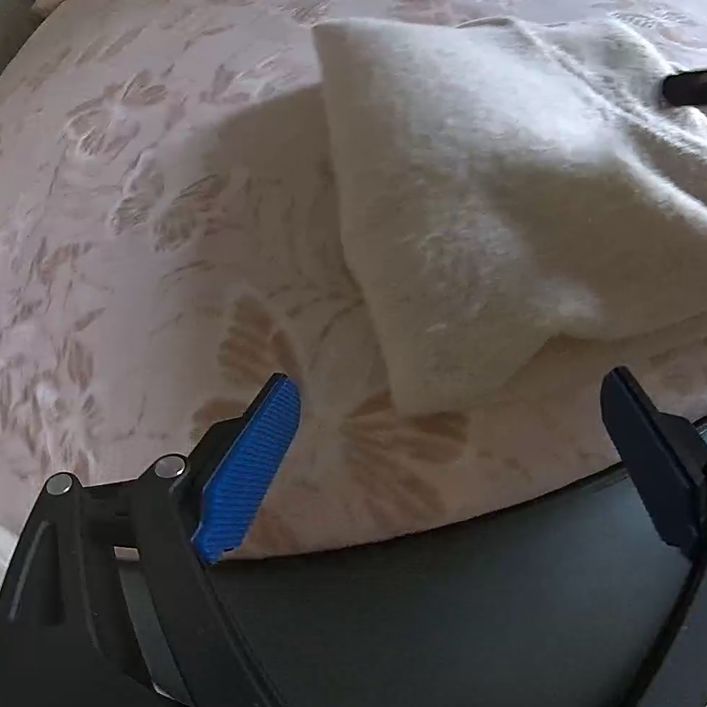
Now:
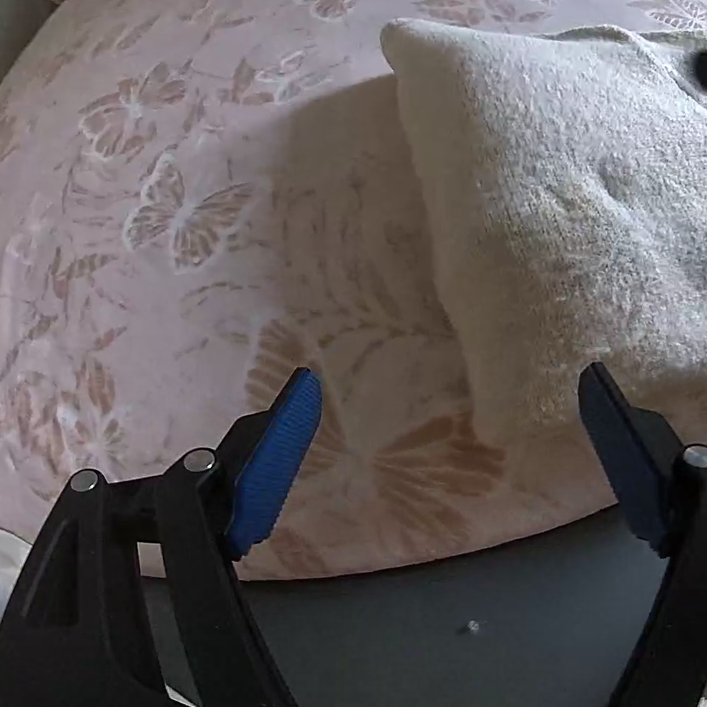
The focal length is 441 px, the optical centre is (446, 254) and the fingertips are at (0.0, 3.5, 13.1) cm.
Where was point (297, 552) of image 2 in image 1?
[266, 526]
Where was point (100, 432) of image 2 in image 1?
[78, 408]
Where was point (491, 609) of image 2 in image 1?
[470, 590]
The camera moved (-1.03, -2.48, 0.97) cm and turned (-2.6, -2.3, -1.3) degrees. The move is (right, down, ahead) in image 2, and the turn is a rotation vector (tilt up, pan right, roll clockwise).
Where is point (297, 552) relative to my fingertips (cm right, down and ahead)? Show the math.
Same point in image 1: (266, 526)
Lens distortion: too large to triangulate
Estimated depth ≈ 17.0 cm
Right of the camera ≈ -7.3 cm
Down from the camera ≈ 14.6 cm
From the fingertips = (right, down, depth) - fingertips = (-7.3, 14.6, 17.0) - (0.0, 3.5, 13.1) = (-7.3, 11.1, 3.9) cm
Is that point where the fingertips would close? no
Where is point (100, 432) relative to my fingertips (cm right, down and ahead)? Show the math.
Same point in image 1: (78, 408)
Lens distortion: too large to triangulate
Estimated depth ≈ 17.8 cm
Right of the camera ≈ -19.7 cm
Down from the camera ≈ 10.2 cm
From the fingertips = (right, down, depth) - fingertips = (-19.7, 10.2, 17.8) - (0.0, 3.5, 13.1) = (-19.7, 6.7, 4.7) cm
Is that point where the fingertips would close? no
